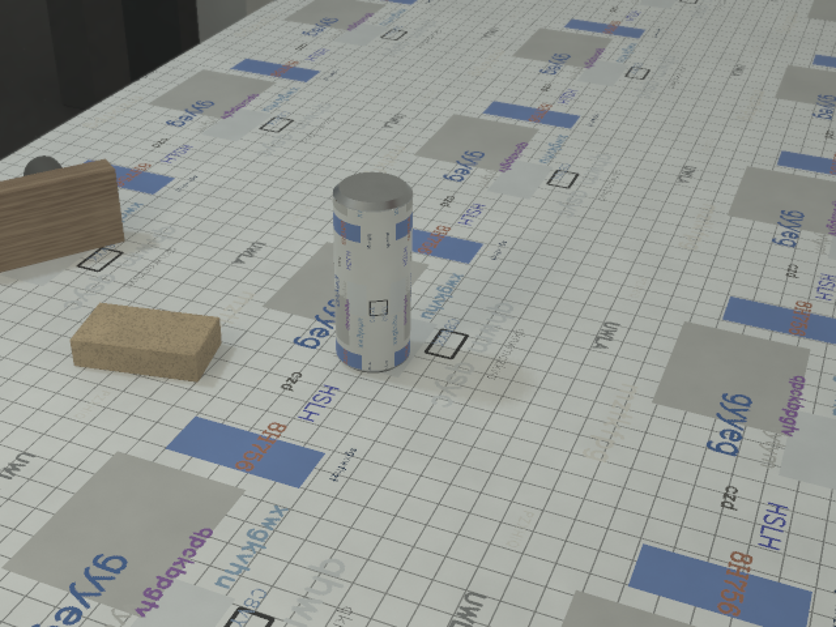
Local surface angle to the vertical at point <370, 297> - 0 deg
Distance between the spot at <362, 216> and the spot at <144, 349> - 7.2 in
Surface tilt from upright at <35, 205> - 0 deg
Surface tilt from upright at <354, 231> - 0 deg
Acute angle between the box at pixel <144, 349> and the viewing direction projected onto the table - 80 deg
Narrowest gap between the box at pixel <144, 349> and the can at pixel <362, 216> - 3.3 in
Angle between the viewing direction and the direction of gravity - 58 deg
